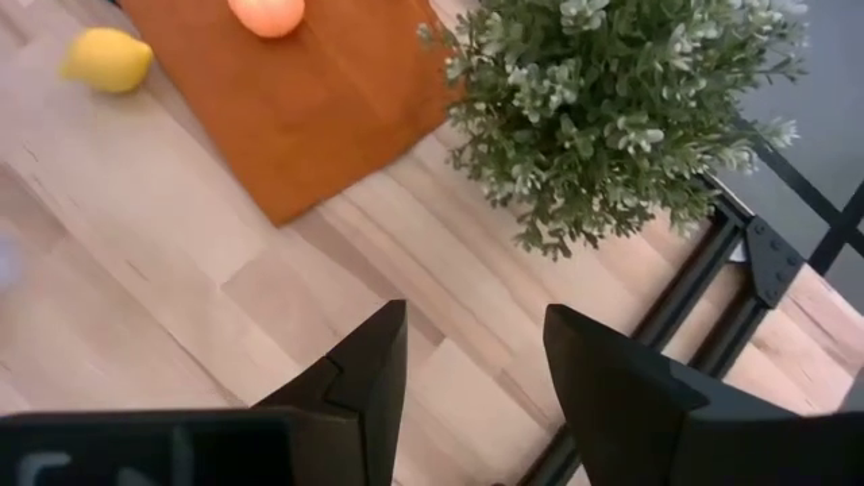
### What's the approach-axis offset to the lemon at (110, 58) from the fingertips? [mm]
245 mm forward.

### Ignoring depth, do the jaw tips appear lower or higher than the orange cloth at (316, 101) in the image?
In the image, the jaw tips appear lower than the orange cloth at (316, 101).

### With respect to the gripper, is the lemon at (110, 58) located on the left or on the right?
Left, judging by the image.

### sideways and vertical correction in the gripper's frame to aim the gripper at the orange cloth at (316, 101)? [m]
In the gripper frame, pointing the fingers straight at the orange cloth at (316, 101) calls for a shift of 0.104 m to the left and 0.041 m up.

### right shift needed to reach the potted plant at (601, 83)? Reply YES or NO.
YES.

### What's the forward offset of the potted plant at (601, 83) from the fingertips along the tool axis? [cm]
13.1 cm in the pointing direction.

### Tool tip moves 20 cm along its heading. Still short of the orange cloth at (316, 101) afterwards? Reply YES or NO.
YES.

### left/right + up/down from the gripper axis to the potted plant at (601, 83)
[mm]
Go 73 mm to the right and 56 mm up.

